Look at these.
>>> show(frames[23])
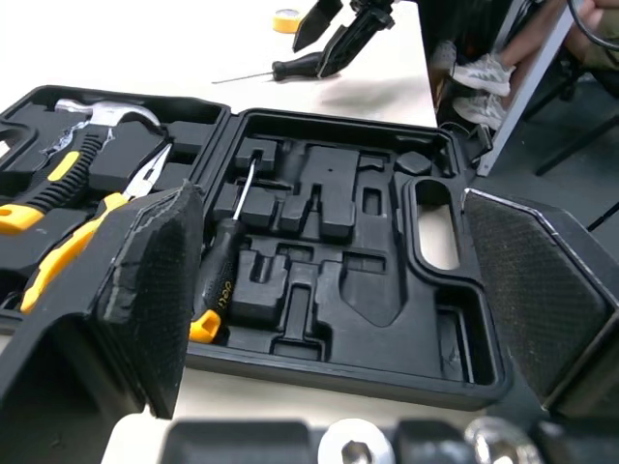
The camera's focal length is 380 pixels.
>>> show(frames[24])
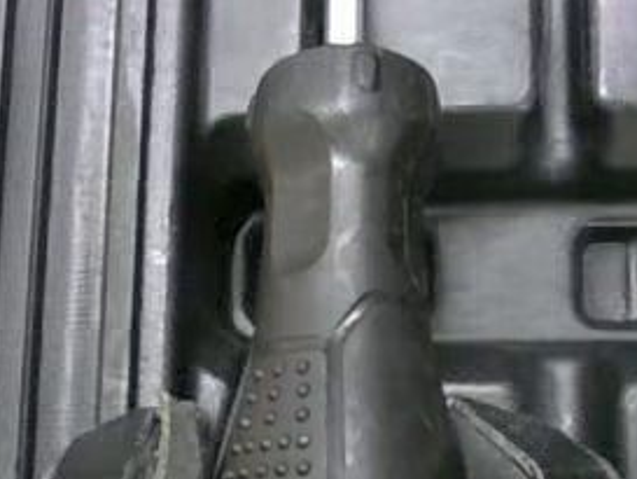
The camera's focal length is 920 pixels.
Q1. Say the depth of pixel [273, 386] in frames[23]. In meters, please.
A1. It's about 0.204 m away.

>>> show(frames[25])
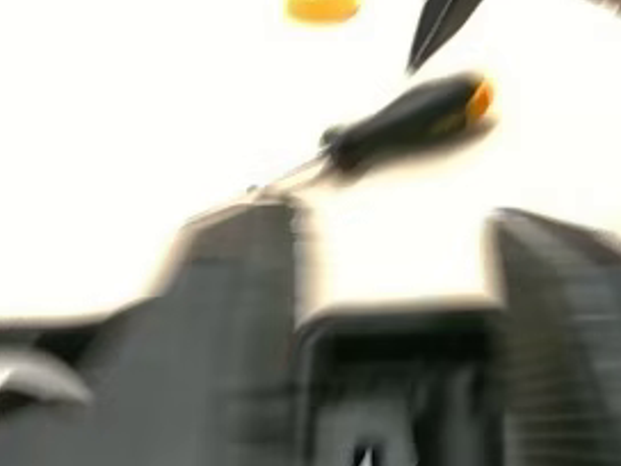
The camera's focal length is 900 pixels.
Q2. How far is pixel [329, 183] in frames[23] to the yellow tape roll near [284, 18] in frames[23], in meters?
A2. I'd say 0.352 m.

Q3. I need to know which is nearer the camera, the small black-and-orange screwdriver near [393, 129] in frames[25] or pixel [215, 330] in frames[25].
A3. The nearer one is pixel [215, 330] in frames[25].

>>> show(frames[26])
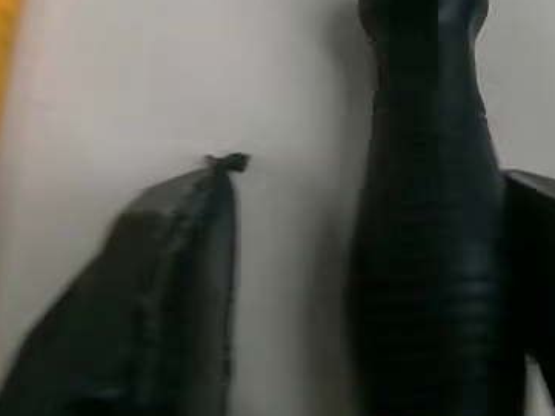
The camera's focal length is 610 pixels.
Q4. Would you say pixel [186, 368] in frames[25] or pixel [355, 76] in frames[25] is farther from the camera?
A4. Pixel [355, 76] in frames[25], it's more distant.

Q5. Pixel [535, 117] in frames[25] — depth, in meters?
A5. 0.422 m, roughly.

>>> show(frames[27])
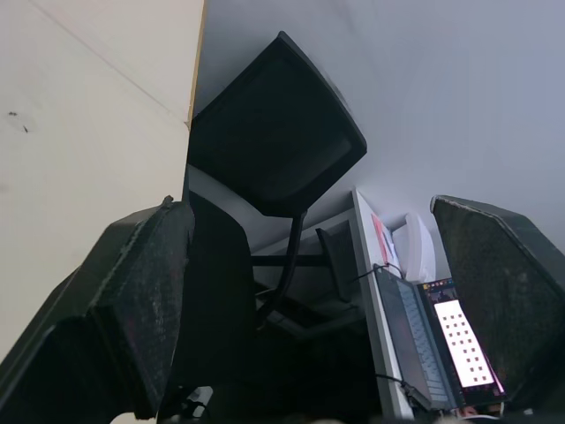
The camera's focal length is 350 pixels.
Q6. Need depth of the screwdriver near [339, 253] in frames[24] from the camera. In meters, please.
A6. That's 0.093 m.

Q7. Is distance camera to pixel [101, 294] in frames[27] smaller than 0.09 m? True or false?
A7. true

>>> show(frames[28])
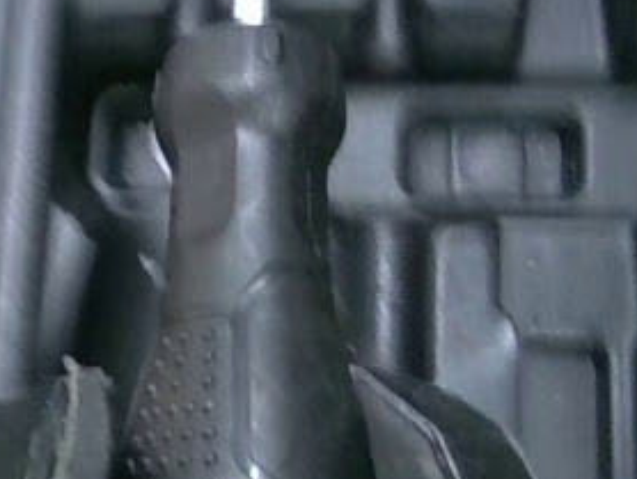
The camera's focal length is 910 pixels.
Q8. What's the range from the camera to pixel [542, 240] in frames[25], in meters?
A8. 0.084 m or so.

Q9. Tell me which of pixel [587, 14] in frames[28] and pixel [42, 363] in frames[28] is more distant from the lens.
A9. Looks like pixel [587, 14] in frames[28].

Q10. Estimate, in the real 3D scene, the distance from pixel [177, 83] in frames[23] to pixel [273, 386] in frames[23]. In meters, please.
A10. Roughly 0.347 m in a straight line.

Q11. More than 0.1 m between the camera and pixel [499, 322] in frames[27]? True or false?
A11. false

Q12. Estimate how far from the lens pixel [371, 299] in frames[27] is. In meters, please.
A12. The depth is 0.824 m.

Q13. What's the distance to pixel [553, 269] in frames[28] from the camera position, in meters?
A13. 0.120 m from the camera.

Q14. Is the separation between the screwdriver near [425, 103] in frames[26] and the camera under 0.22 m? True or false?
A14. true

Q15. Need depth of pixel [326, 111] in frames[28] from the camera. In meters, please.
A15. It's 0.102 m away.

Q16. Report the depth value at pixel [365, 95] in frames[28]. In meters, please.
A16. It's about 0.130 m away.

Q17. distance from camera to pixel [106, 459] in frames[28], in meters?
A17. It's about 0.071 m away.

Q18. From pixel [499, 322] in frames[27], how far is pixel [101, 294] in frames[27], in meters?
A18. I get 0.077 m.

